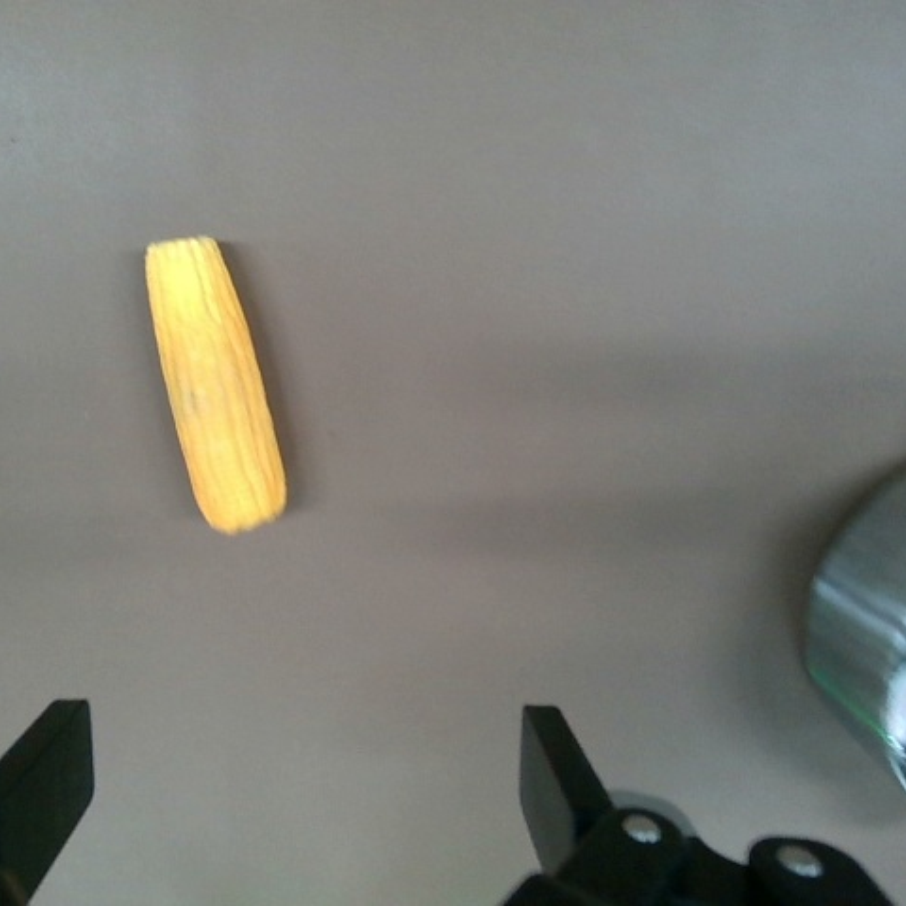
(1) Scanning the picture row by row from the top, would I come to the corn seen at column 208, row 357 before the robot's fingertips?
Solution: Yes.
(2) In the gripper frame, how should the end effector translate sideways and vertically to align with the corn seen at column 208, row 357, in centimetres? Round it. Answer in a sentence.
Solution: To center the corn seen at column 208, row 357 on the tool axis, the gripper moves 6 centimetres left and 8 centimetres up.
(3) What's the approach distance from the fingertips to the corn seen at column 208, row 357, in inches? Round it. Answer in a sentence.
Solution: Projected onto the approach axis, the distance from the fingertips to the corn seen at column 208, row 357 comes to 8 inches.
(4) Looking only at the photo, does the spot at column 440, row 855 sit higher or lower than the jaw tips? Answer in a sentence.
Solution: The spot at column 440, row 855 is lower in the photo.
